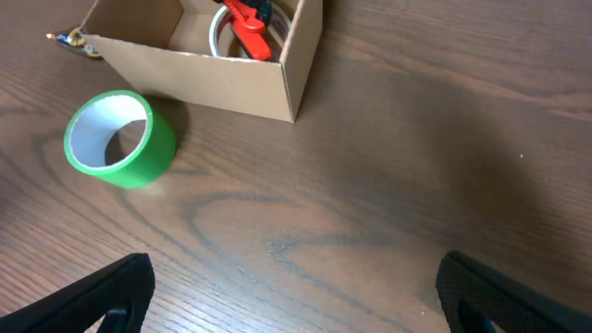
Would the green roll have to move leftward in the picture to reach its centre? no
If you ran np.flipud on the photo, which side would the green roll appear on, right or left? left
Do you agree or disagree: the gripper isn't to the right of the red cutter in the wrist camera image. disagree
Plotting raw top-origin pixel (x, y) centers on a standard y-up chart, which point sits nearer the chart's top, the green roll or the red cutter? the green roll
